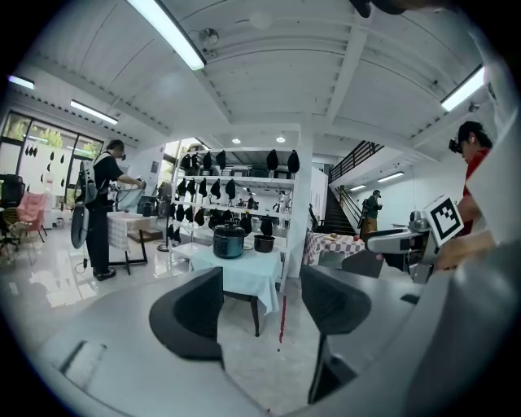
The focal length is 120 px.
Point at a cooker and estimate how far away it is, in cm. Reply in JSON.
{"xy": [229, 242], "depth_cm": 86.7}
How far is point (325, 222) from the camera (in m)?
3.915
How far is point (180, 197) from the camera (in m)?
1.903
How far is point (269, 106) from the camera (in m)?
1.849
